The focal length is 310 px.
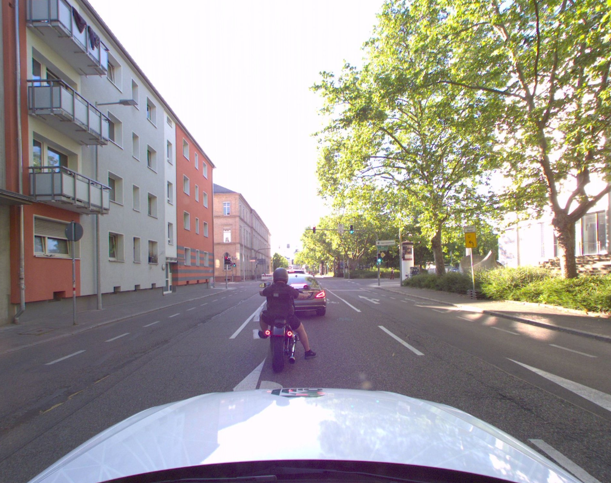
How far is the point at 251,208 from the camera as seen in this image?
59938 mm

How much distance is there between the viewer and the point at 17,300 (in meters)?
9.01

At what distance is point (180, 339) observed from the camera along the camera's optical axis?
7.07 m

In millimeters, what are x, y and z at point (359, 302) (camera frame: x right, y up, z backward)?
(2543, -2909, -14952)

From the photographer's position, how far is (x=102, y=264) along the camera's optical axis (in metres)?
13.3

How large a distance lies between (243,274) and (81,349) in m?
44.7

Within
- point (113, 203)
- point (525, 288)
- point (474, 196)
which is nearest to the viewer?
point (525, 288)

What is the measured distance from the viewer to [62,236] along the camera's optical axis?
11504mm

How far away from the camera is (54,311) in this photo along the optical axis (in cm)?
1063

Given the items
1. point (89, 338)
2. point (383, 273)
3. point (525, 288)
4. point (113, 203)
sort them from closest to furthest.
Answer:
point (89, 338), point (525, 288), point (113, 203), point (383, 273)

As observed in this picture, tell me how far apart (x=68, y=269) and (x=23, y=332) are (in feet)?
11.9

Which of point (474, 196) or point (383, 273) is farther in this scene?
point (383, 273)

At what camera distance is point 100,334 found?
805 centimetres

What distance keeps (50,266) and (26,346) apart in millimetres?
4600

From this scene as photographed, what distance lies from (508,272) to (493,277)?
1.13 meters

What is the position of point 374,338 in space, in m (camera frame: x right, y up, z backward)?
(1.52, -2.15, -6.90)

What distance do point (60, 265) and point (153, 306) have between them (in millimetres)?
4335

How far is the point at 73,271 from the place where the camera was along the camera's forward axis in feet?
37.8

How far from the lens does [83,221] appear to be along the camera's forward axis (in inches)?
484

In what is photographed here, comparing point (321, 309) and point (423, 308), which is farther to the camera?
point (423, 308)

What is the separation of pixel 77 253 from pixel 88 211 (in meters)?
1.72

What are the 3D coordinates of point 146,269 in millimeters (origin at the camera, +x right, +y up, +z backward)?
(-9014, -1582, -17262)

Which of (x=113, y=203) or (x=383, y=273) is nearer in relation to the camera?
(x=113, y=203)
